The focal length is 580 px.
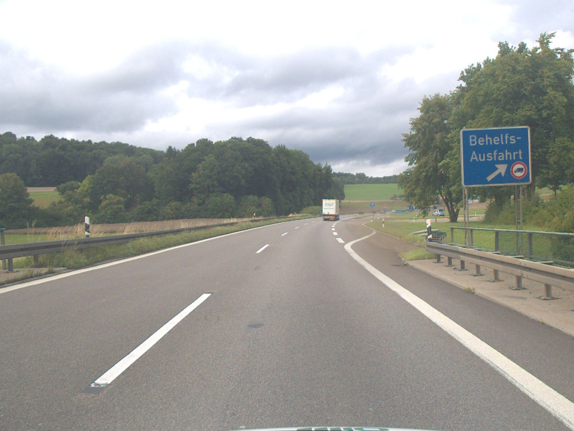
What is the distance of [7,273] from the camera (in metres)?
14.0

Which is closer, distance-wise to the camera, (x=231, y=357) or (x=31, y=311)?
(x=231, y=357)

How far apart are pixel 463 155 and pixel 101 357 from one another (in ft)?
56.3

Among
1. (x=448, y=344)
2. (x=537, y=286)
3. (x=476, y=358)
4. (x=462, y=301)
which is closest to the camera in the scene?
(x=476, y=358)

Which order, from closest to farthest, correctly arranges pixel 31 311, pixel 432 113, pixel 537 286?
pixel 31 311 < pixel 537 286 < pixel 432 113

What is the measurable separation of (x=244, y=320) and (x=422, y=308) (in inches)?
119

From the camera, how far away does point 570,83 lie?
44.0 meters

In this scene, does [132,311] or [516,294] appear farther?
[516,294]

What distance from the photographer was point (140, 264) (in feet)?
57.0

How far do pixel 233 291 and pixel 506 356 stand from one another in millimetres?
6208

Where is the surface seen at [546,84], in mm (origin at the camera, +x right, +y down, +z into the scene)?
(18998, -9125, 41613)

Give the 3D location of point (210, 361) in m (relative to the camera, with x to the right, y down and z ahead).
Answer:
(-0.78, 1.42, 5.96)

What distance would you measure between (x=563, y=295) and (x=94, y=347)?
774cm

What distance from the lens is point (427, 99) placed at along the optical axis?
72.4 metres

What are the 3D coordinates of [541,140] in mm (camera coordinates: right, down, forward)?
(18851, -5253, 42083)

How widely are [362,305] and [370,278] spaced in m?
4.34

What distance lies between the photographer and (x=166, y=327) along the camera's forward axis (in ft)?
25.4

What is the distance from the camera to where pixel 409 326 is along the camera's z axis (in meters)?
7.96

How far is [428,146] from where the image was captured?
235 ft

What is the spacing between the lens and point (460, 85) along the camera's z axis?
2247 inches

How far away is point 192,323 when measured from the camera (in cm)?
812

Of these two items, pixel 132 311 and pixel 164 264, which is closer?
pixel 132 311

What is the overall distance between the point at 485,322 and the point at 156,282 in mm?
7339
